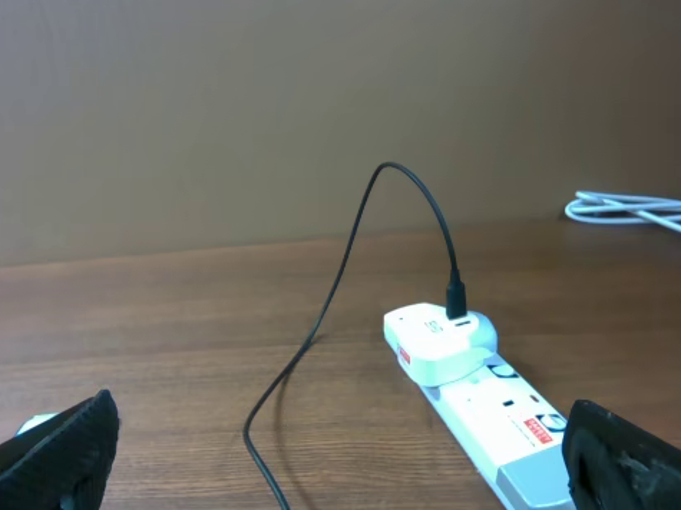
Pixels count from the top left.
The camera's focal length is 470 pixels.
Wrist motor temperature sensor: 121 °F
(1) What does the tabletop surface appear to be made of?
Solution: It appears to be made of wood or a wood-grain laminate.
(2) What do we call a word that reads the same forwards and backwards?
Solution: A palindrome
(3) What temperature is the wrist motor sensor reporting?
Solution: The wrist motor sensor is reporting 121 °F.
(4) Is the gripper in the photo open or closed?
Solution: The gripper is open, with its two fingers spread wide apart.
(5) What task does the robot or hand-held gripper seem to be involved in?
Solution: It seems to be plugging in or unplugging a charger or its cable at a power strip.
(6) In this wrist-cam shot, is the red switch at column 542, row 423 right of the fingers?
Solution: yep
